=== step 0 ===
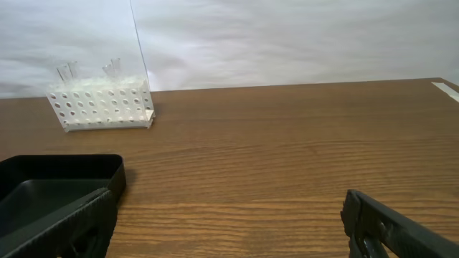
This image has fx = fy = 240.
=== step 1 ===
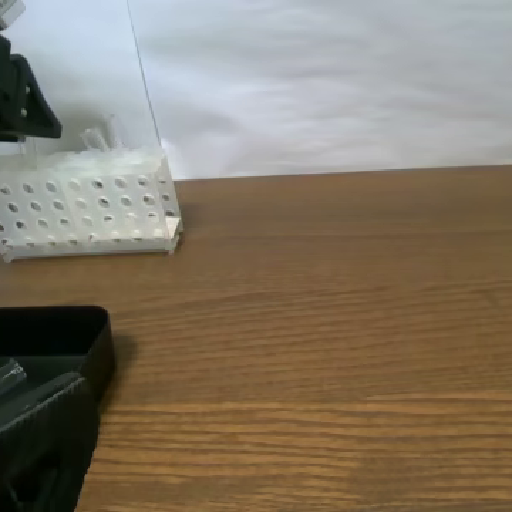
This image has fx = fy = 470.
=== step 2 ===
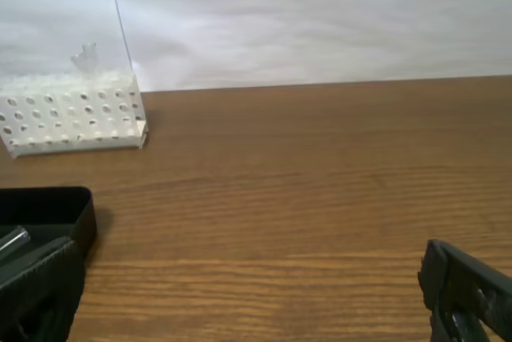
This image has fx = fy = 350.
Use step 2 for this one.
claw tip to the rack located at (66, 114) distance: 432 mm.
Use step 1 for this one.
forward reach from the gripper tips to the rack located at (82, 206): 342 mm.
